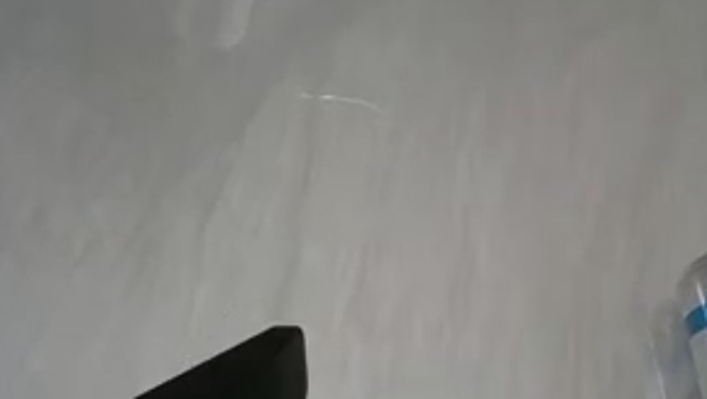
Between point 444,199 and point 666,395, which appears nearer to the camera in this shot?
point 666,395

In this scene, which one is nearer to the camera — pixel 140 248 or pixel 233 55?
pixel 140 248

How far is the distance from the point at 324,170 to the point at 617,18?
0.12 m

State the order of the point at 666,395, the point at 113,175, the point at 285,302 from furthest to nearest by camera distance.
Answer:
1. the point at 113,175
2. the point at 285,302
3. the point at 666,395

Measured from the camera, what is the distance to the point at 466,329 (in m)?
0.24

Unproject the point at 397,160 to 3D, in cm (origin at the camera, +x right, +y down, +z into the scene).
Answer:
(1.6, -1.3, 26.9)

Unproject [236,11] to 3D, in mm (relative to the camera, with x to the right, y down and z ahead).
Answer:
(-41, -68, 300)

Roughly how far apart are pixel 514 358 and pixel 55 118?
17.2 centimetres

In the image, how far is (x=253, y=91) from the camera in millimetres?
284

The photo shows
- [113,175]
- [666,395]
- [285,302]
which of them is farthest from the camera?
[113,175]

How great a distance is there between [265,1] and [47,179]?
9.7cm

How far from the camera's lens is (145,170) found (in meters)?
0.27

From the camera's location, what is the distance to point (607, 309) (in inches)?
9.44

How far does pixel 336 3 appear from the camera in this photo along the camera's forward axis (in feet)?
0.98

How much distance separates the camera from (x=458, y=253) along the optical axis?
252 millimetres

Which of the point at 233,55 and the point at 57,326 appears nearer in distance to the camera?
the point at 57,326

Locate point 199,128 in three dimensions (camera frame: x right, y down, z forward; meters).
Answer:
(-0.050, -0.024, 0.279)

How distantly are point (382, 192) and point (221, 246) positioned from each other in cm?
5.4

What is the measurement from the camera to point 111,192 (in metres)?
0.27

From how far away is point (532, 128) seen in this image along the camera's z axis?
270 millimetres

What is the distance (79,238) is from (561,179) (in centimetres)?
15.5

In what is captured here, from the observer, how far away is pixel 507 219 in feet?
0.84
